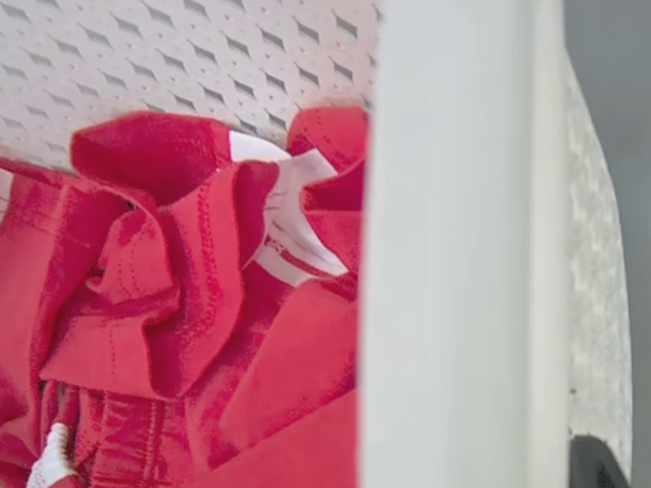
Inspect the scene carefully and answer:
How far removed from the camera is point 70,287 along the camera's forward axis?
0.259 metres

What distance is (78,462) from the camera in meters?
0.241

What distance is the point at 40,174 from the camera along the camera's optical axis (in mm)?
288

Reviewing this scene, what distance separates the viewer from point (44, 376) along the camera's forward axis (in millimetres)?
255

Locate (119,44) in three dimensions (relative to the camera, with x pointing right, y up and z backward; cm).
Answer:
(-5.6, 5.4, -23.2)

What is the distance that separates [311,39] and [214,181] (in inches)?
2.01

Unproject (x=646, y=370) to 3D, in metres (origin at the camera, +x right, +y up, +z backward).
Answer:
(0.093, -0.035, -0.187)

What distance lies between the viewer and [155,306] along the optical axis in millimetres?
241

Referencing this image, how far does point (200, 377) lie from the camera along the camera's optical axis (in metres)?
0.224

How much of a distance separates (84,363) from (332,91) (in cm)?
11.7

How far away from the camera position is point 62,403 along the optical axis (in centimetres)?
25.4

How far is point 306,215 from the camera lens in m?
0.209

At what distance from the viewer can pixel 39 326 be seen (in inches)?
10.08

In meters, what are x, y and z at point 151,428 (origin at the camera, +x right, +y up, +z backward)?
(-0.056, -0.060, -0.233)
